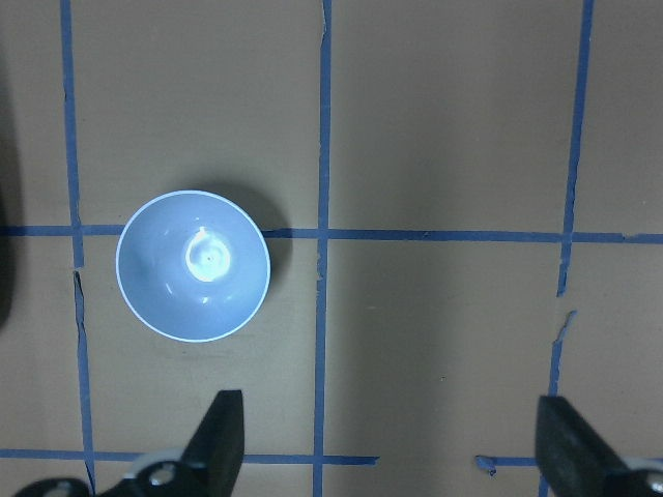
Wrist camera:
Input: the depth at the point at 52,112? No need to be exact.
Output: Roughly 0.45m.
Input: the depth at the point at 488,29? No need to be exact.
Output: Roughly 0.44m.
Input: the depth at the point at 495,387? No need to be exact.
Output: Roughly 0.49m.
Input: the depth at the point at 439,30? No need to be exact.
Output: Roughly 0.44m.
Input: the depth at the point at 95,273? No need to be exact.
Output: Roughly 0.48m.
